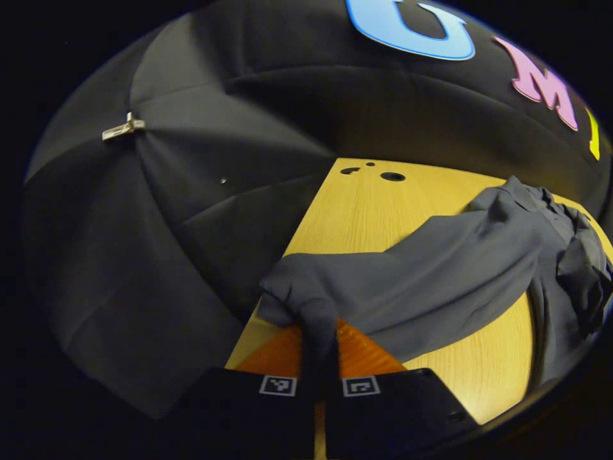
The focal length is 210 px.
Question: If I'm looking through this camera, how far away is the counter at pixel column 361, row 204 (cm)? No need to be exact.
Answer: 30

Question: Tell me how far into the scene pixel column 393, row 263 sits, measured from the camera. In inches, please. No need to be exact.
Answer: 7

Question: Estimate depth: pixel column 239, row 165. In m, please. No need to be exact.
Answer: 0.43

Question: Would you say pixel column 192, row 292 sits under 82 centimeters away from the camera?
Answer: yes

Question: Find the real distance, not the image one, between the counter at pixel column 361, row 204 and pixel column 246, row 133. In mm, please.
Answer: 317

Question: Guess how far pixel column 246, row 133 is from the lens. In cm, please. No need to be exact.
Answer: 40

